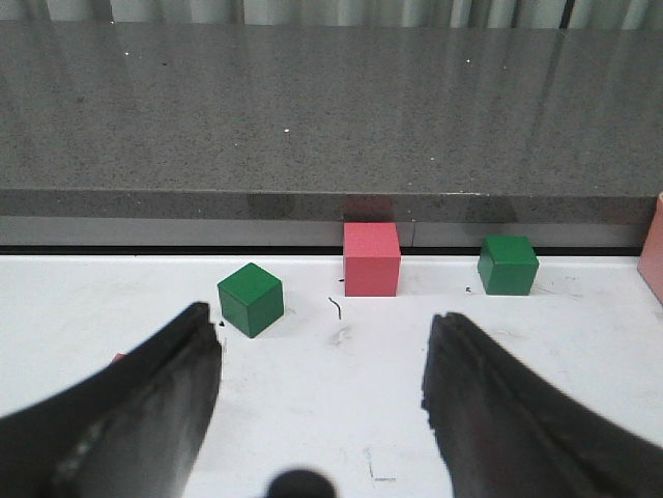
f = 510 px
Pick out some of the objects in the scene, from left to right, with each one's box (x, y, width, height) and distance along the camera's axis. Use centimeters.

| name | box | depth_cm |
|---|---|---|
| green cube | [218, 264, 66, 74] | 50.2 |
| red block | [344, 223, 57, 74] | 53.7 |
| green cube | [478, 236, 61, 60] | 55.0 |

